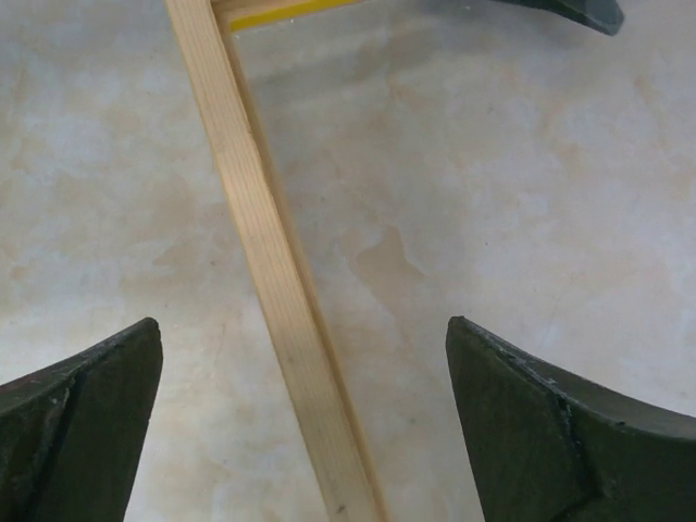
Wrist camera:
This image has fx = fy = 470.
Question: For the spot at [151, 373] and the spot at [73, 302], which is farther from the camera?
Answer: spot at [73, 302]

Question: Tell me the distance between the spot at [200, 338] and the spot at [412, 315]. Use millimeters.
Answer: 98

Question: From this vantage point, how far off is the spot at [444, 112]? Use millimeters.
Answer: 244

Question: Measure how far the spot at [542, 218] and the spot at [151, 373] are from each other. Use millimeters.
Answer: 190

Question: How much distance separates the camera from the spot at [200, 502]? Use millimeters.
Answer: 194

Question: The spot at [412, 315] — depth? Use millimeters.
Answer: 219

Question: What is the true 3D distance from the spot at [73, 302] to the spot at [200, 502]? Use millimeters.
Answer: 107

